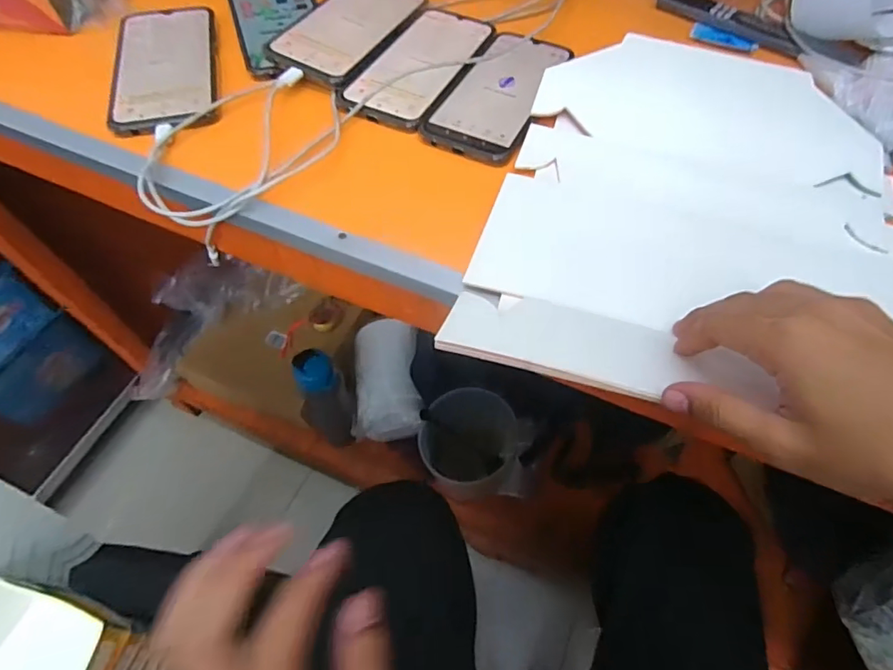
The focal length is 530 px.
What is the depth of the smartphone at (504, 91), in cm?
45.7
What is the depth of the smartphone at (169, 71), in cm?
45.3
